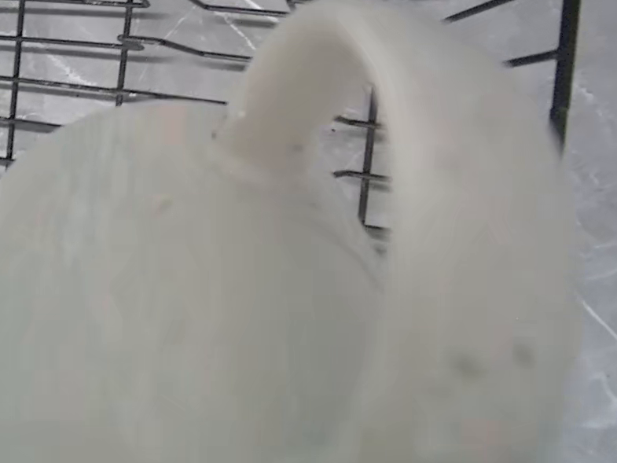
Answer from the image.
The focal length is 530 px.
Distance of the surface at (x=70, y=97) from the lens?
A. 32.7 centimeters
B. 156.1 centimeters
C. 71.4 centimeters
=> A.
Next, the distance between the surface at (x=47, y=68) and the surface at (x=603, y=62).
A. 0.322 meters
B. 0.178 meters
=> A.
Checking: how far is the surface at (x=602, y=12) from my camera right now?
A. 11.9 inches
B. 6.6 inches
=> A.
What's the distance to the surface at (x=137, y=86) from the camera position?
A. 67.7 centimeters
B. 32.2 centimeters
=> B.
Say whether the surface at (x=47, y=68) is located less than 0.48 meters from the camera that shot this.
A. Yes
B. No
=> A.
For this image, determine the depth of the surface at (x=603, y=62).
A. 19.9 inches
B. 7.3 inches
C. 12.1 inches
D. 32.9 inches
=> C.
